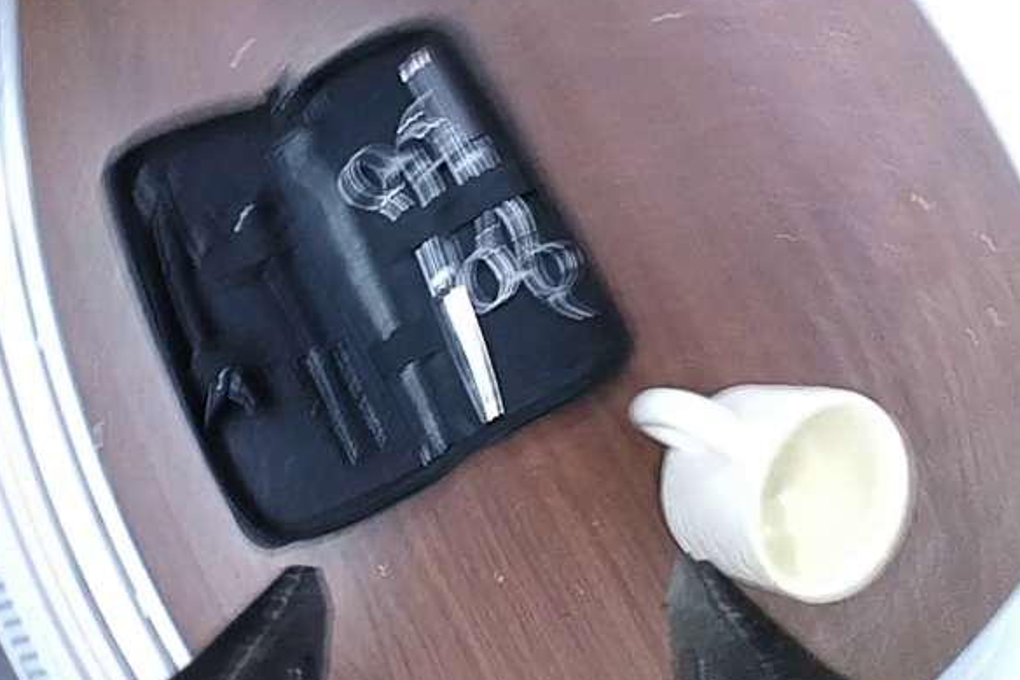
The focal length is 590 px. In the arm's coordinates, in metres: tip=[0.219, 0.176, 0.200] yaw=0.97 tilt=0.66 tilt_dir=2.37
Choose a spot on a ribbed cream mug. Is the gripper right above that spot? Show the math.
Ribbed cream mug: at (804, 497)
Going straight down, the gripper lands at: (447, 487)
Gap right in the picture ≈ 0.173 m
Gap up in the picture ≈ -0.016 m
Picture right, in the arm's axes = (cos(yaw), sin(yaw)) = (cos(0.97), sin(0.97)) = (0.565, 0.825)
Picture up, in the arm's axes = (-sin(yaw), cos(yaw)) = (-0.825, 0.565)
Move = gap right · picture right + gap up · picture up = 0.173 · (0.565, 0.825) + (-0.016) · (-0.825, 0.565) = (0.111, 0.134) m
New position = tip + move = (0.219, 0.176) + (0.111, 0.134) = (0.330, 0.310) m
Length of the move = √(0.111² + 0.134²) = 0.174 m
Lined up (within 0.02 m)? 0.174 ≥ 0.02, so no
